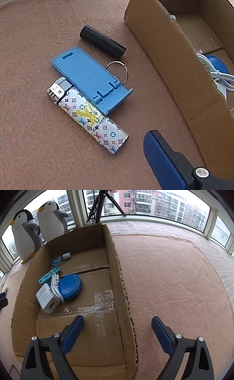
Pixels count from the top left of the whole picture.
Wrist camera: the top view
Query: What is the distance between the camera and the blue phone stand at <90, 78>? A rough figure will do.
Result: 18 cm.
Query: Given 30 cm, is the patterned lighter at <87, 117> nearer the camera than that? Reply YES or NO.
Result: YES
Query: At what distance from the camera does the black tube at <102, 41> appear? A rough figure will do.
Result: Roughly 20 cm from the viewpoint.
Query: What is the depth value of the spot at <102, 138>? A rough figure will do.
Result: Depth: 16 cm.
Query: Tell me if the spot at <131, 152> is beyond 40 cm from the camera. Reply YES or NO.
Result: NO
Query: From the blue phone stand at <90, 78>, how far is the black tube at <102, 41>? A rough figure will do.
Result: ~5 cm
